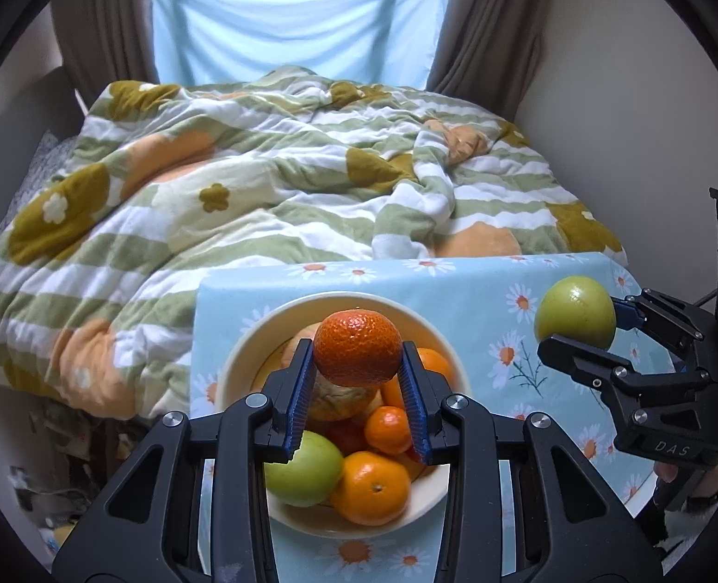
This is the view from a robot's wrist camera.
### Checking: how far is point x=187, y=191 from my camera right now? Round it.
19 inches

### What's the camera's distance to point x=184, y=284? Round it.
17 inches

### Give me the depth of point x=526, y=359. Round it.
11 inches

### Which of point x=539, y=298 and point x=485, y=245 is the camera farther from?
point x=485, y=245

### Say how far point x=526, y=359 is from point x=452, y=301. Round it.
4 inches

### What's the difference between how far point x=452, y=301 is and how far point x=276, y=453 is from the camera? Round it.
9 inches

